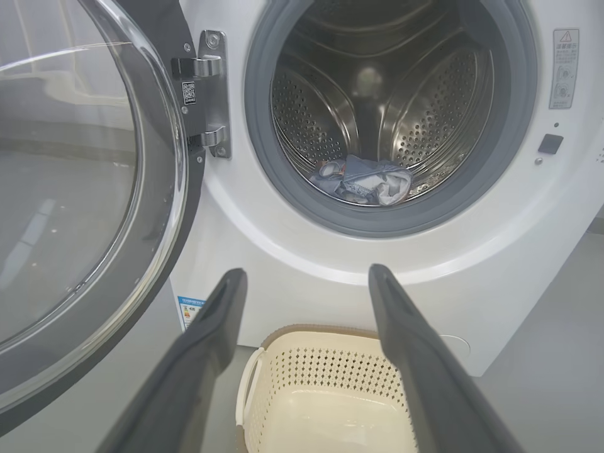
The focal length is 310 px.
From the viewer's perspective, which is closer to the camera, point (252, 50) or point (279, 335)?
point (252, 50)

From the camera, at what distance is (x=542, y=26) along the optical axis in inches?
10.66

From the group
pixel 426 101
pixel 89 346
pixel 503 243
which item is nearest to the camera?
pixel 89 346

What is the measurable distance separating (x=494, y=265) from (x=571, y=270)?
2.241ft

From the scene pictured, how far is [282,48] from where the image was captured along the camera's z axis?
0.32m

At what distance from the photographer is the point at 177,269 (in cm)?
47.7

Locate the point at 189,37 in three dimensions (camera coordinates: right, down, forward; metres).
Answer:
(-0.102, -0.173, 0.275)

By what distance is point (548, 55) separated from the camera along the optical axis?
0.927 feet

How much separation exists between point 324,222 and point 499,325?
0.33m

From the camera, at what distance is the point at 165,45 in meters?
0.25

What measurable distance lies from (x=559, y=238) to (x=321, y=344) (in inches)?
14.34

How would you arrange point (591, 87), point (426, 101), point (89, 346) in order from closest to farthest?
point (89, 346)
point (591, 87)
point (426, 101)

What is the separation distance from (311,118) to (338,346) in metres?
0.42

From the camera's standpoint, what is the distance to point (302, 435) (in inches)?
18.76

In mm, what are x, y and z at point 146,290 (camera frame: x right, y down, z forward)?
(-115, 48, 232)

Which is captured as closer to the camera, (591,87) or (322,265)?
(591,87)

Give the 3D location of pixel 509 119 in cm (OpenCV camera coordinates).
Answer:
(23.0, -11.8, 31.9)

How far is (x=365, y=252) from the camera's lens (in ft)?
1.44

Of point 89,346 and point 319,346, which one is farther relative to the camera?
point 319,346

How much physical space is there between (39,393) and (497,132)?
452 mm

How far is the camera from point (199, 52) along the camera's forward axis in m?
0.32

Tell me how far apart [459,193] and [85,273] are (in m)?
0.40

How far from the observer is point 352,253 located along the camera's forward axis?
1.452 feet
